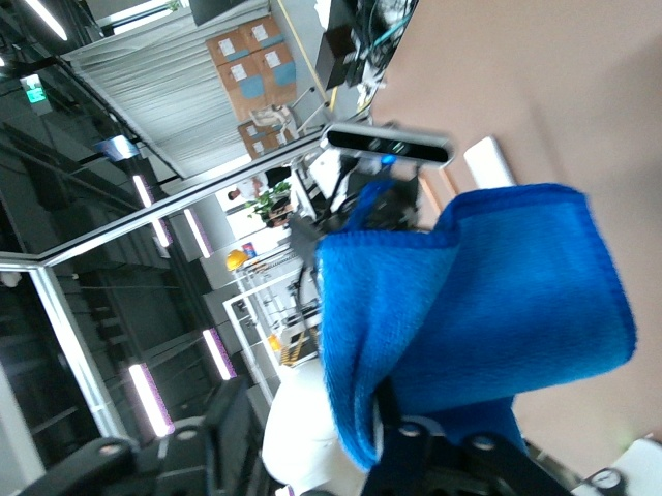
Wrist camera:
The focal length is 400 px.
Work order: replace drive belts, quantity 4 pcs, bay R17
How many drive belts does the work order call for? The work order calls for 4 pcs.
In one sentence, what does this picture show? A robot's or hand-held gripper holds a folded cloth in a workshop-like room with cardboard boxes, metal framing and strip lights in the background.
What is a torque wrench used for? It is used to tighten a bolt or nut to a set torque.
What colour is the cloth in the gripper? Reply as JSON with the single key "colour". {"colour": "blue"}
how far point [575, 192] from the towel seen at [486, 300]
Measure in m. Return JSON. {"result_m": 0.055}
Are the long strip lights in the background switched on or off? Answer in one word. On
